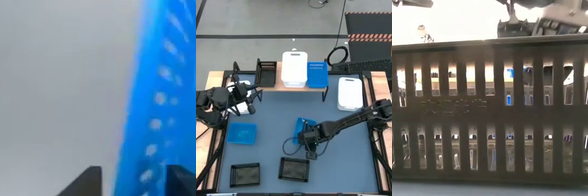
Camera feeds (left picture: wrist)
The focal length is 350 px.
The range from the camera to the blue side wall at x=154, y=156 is 10.0 centimetres.
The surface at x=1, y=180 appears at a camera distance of 15.6 centimetres.
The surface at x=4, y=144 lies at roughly 15.6 centimetres from the camera.
